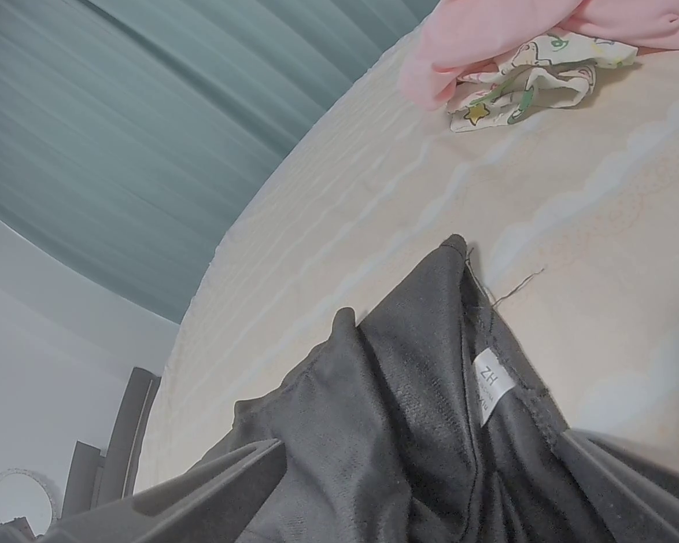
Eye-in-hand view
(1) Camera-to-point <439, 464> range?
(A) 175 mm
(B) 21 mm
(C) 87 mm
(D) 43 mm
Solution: (C)
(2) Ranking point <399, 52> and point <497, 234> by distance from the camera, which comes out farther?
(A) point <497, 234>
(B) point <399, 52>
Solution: (B)
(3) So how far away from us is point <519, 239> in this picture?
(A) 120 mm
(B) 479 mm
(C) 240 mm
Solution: (A)
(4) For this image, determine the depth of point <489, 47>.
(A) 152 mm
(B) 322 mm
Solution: (A)
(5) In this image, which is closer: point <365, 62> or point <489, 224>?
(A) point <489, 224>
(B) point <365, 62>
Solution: (A)
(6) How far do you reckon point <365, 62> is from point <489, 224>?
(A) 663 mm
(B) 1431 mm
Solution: (B)
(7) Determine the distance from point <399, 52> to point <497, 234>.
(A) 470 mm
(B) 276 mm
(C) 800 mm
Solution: (C)
